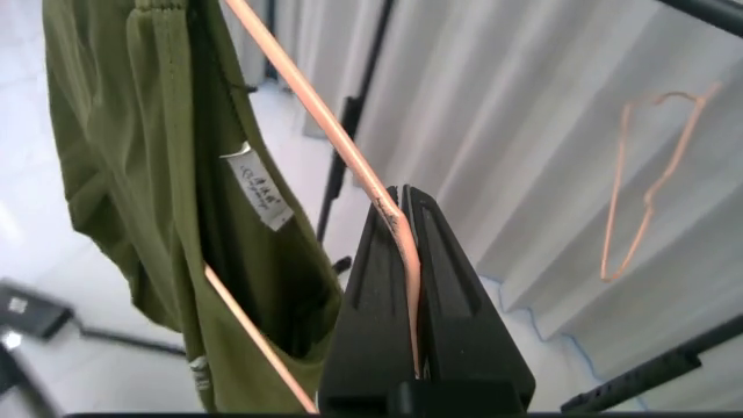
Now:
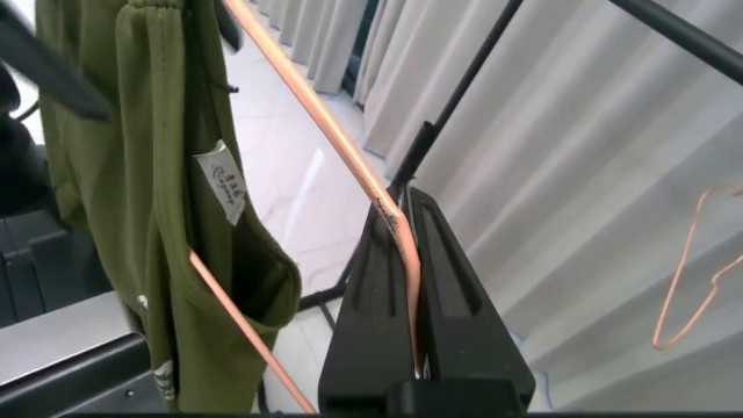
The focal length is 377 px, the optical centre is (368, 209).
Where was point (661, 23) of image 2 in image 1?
out of view
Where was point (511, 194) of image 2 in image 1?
[457, 146]
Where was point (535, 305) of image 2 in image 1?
[505, 248]
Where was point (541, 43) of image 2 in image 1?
out of view
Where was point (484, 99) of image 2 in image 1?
[409, 56]
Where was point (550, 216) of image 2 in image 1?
[499, 159]
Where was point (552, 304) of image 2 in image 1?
[519, 243]
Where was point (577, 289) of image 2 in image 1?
[539, 223]
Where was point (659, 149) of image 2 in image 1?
[585, 69]
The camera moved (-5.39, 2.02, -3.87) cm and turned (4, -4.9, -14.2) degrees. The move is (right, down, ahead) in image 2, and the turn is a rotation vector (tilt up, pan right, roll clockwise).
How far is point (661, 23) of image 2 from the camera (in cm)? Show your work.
Same point in image 1: out of view, so can't triangulate
Estimated depth ≈ 57.6 cm
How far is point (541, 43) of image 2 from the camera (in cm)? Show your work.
Same point in image 1: out of view, so can't triangulate
Estimated depth ≈ 120.0 cm
